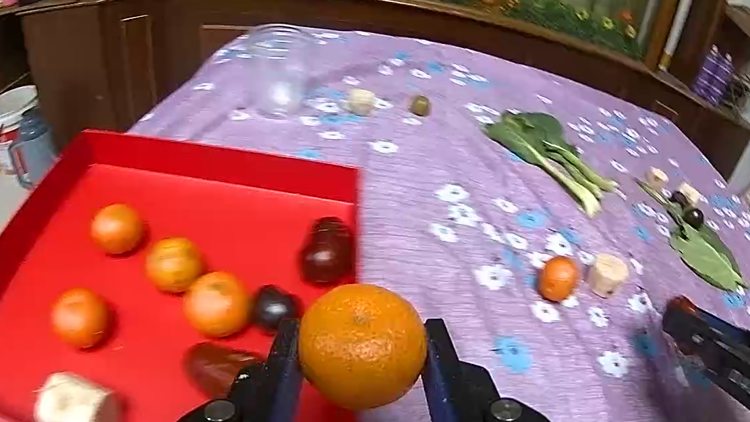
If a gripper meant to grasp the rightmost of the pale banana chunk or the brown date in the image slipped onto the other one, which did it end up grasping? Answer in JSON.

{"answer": "the pale banana chunk"}

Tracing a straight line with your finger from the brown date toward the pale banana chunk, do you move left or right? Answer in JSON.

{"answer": "left"}

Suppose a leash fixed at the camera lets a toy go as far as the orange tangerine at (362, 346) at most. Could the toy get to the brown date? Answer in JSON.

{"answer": "no"}

